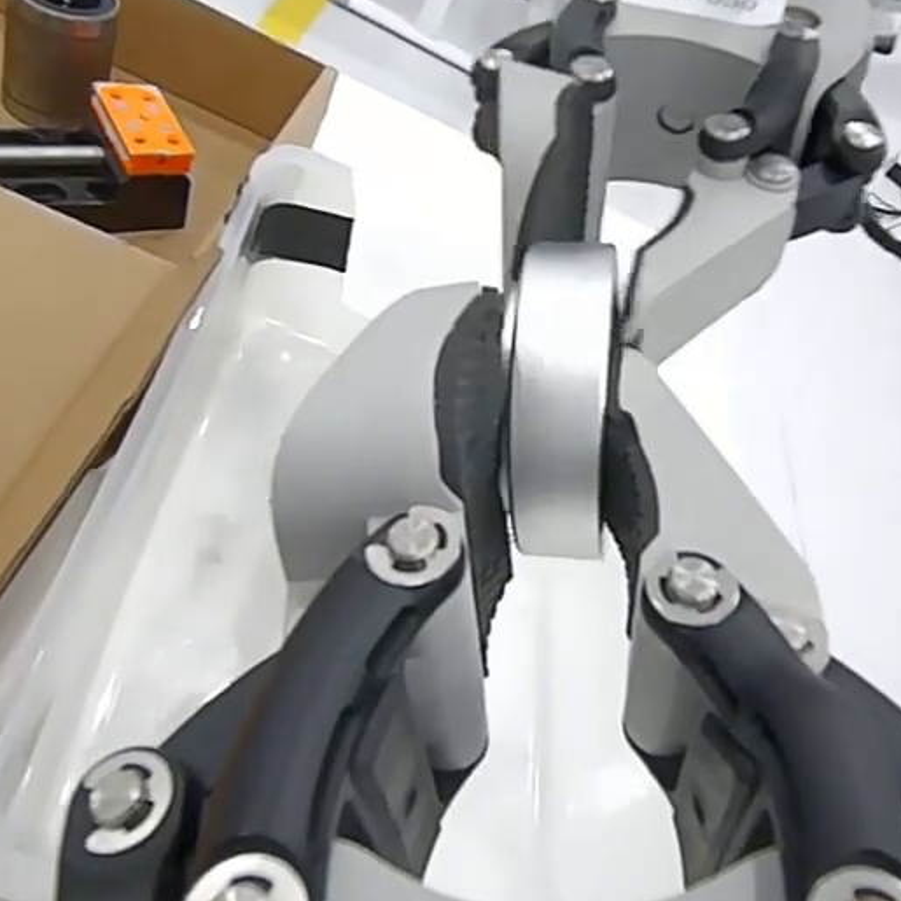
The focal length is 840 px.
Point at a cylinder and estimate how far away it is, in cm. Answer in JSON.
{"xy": [63, 13], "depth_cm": 40.6}
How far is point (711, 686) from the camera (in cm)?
8.1
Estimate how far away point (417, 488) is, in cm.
10.0
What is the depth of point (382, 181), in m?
0.56
